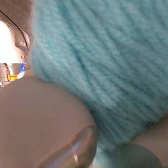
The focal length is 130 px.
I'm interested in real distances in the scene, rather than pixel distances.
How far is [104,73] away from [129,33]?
22 millimetres

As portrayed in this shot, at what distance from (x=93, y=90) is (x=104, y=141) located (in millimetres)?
28

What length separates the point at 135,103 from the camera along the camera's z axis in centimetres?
6.1

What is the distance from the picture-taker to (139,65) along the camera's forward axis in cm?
5.8

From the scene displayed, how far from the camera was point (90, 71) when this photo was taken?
0.07 m

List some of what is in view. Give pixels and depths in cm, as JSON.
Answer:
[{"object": "yarn", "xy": [120, 55], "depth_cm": 6.0}]

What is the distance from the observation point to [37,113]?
66 mm

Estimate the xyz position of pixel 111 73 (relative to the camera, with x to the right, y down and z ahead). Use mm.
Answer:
(14, -5, 63)

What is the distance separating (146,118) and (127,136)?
1.4 centimetres

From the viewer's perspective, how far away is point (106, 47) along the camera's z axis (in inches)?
2.43

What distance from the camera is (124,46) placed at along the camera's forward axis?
0.194 ft

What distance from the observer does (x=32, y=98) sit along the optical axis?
7.1cm

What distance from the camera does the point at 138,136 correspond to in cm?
6.1

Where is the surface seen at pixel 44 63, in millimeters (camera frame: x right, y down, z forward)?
(-19, -10, 76)
